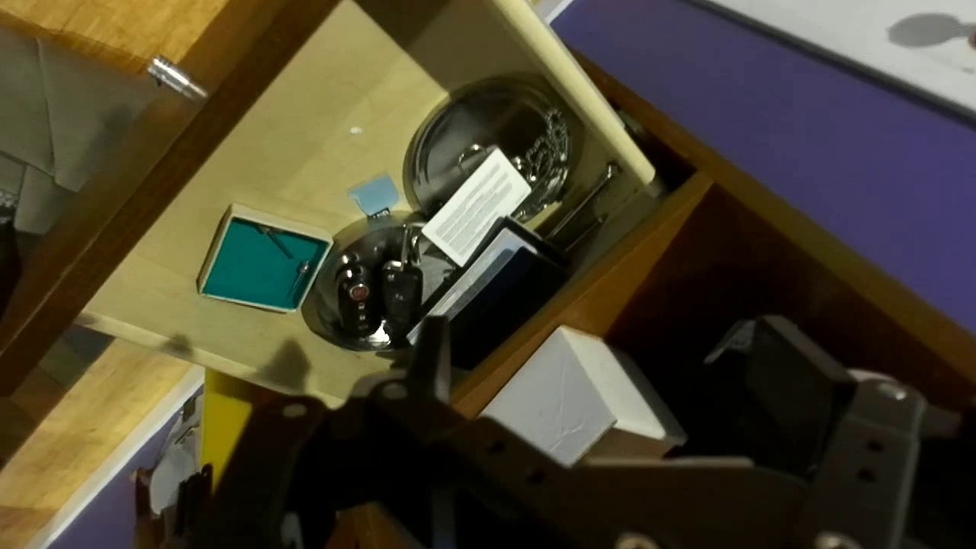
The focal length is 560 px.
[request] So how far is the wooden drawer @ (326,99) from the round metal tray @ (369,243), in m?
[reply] The distance from the wooden drawer @ (326,99) to the round metal tray @ (369,243) is 0.110 m.
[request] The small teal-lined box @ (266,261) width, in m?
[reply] From the image, the width of the small teal-lined box @ (266,261) is estimated at 0.074 m.
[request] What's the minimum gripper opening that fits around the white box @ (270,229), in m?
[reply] The physical width of the white box @ (270,229) comes out to 0.075 m.
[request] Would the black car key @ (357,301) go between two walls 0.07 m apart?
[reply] Yes
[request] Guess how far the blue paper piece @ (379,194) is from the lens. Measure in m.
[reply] The blue paper piece @ (379,194) lies at roughly 0.411 m from the camera.
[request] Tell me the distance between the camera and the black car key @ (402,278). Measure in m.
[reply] Looking through the camera, the black car key @ (402,278) is about 0.436 m away.
